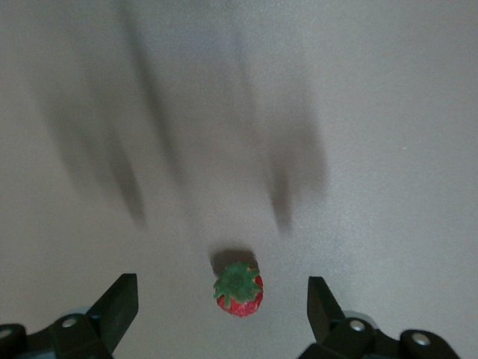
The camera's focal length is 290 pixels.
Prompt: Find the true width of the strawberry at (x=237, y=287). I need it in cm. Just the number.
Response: 3.2

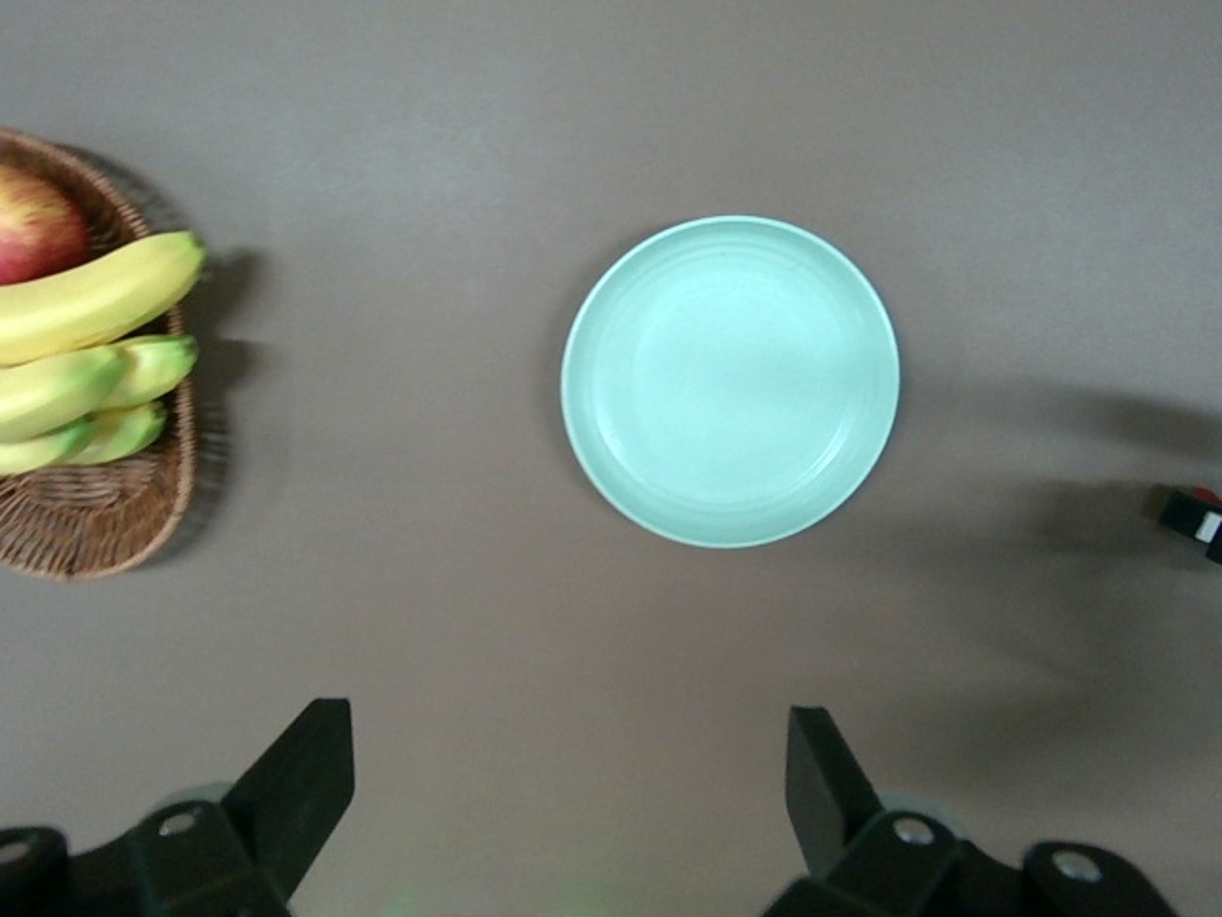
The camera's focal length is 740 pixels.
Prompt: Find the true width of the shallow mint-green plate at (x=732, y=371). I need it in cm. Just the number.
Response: 20.3

